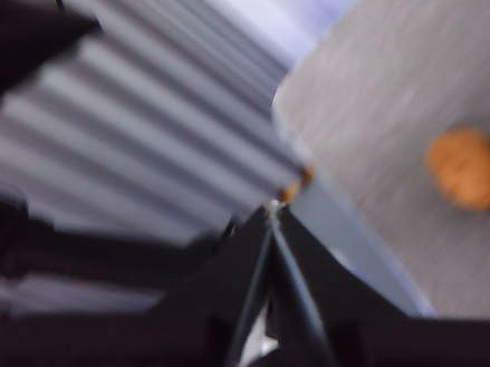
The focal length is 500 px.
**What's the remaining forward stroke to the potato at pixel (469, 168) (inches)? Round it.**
11in.

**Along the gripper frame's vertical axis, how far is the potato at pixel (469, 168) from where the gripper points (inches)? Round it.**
Down by 5in.

